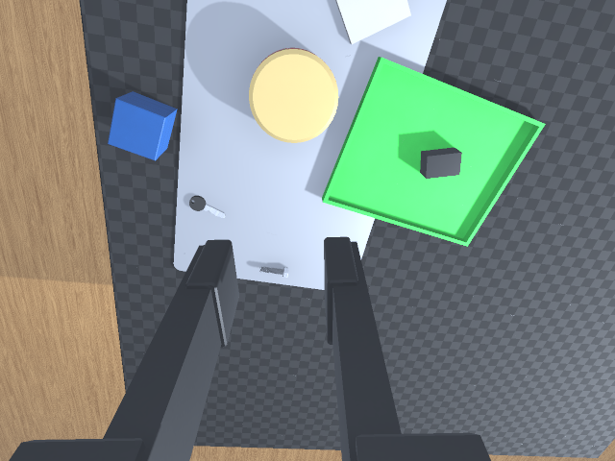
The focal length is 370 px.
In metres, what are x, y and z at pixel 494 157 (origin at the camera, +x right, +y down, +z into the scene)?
(0.213, -0.083, 0.421)

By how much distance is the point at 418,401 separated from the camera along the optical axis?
24.72 inches

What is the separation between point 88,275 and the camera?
4.936ft

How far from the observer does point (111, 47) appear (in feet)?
1.15

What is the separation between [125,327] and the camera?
1.682ft

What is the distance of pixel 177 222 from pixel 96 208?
1.12m

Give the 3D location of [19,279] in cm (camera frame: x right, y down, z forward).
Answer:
(-116.3, 19.6, 149.4)

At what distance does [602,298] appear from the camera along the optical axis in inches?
21.27

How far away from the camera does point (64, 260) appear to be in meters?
1.47

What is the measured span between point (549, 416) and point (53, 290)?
172.2 cm

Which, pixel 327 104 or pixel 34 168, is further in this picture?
pixel 34 168

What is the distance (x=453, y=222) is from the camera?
45.8 cm

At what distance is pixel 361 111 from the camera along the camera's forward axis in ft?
1.24

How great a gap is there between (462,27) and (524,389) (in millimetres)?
582

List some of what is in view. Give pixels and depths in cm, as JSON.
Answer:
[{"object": "can", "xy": [293, 95], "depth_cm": 34.6}, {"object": "bolt", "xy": [276, 271], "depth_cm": 47.0}, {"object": "block", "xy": [141, 125], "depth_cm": 34.3}, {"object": "tray", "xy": [416, 125], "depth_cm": 39.8}, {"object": "key", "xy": [202, 206], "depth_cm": 42.7}]

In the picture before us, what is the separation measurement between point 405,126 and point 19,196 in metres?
1.47

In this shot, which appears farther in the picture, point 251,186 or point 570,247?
point 570,247

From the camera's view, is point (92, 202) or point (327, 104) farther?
point (92, 202)
